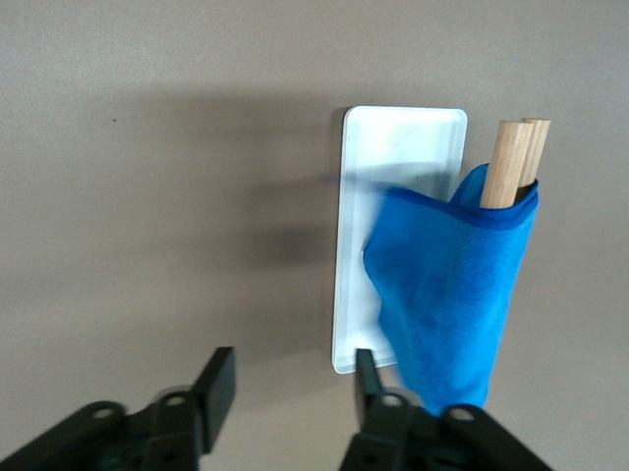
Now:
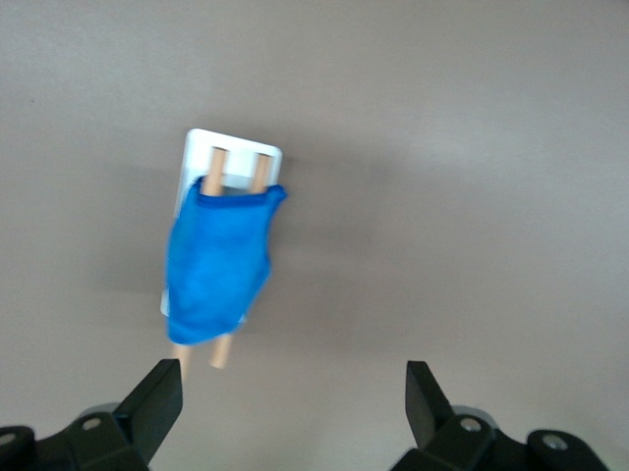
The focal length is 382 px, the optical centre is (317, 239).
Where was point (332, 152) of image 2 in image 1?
[528, 99]
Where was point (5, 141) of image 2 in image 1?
[88, 193]
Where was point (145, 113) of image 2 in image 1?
[282, 98]
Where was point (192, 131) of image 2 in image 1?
[351, 112]
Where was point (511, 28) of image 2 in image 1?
out of view
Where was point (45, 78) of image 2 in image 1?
[129, 76]
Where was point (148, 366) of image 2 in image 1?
[323, 438]
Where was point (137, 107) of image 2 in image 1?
[268, 91]
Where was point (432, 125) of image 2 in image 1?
out of view
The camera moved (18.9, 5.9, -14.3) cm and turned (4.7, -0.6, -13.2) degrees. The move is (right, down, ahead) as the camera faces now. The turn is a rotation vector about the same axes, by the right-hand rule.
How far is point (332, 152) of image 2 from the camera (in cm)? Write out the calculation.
Same point in image 1: (528, 99)
Lens distortion: small
Corrected for the turn = (528, 99) rotated by (-4.7, 0.6, 13.2) degrees = (551, 184)
Disparity in x = 551 - 332 = 219 px
Pixels from centre = 551 - 317 = 234 px
Depth = (focal length * move right - pixels from centre * move ahead) / disparity = (382 * 18.9 - 234 * (-14.3)) / 219 = (7219.8 - (-3346.2)) / 219 = 10566 / 219 = 48.2 cm
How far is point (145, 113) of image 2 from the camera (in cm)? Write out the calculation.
Same point in image 1: (282, 98)
Lens distortion: small
Corrected for the turn = (282, 98) rotated by (-4.7, 0.6, 13.2) degrees = (316, 129)
Disparity in x = 316 - 145 = 171 px
Pixels from centre = 316 - 317 = -1 px
Depth = (focal length * move right - pixels from centre * move ahead) / disparity = (382 * 18.9 - (-1) * (-14.3)) / 171 = (7219.8 - 14.3) / 171 = 7205.5 / 171 = 42.1 cm
